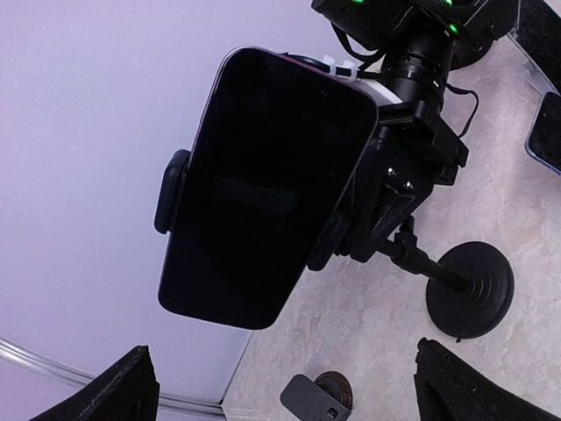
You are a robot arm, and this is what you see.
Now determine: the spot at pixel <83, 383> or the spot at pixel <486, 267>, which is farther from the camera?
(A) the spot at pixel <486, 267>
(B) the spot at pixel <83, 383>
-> B
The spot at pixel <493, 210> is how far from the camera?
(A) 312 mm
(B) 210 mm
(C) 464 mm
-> A
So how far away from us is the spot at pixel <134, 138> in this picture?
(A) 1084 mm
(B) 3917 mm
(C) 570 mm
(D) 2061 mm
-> C
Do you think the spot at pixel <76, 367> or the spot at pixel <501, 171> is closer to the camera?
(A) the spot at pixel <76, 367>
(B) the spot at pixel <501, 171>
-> B
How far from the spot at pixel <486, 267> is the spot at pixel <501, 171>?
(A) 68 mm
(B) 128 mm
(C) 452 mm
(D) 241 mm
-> B
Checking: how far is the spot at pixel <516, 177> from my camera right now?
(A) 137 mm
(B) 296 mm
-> B
